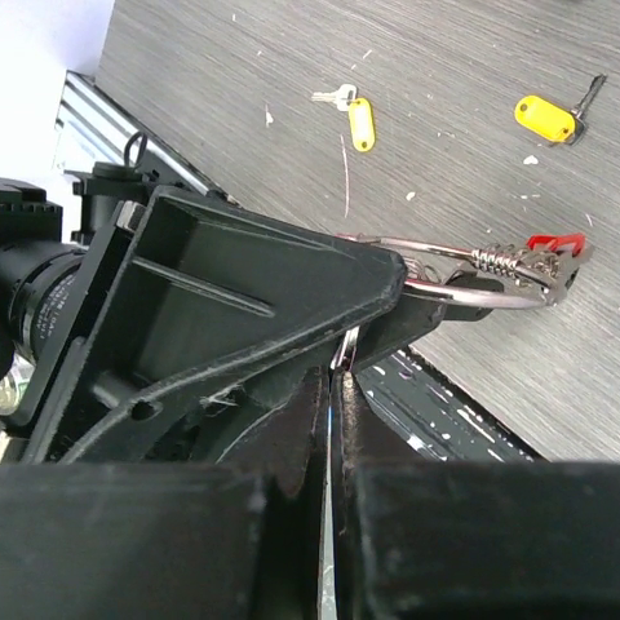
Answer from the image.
If the image were mirrored left-to-right, which side would the yellow key at 549,122 be on relative to the yellow-tagged key at 361,113, left or right?
Answer: Left.
Which side of the yellow-tagged key at 361,113 needs a block so the yellow key at 549,122 can't slide sideways into it, left or right, from the camera's view?
Answer: Right.
